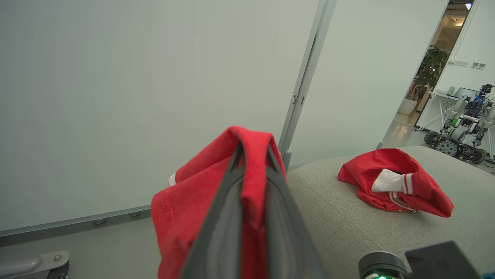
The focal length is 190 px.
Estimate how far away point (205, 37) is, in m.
0.498
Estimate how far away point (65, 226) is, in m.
0.571
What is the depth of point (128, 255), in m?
0.541
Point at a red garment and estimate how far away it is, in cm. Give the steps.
Location: (420, 195)
Edge pixels: (386, 210), (412, 158)
Apparent size = √((412 − 386)² + (210 − 158)²) = 58 px
Real size ≈ 12.7 cm
Depth = focal length × real size / apparent size = 190 × 12.7 / 58 = 41.6 cm
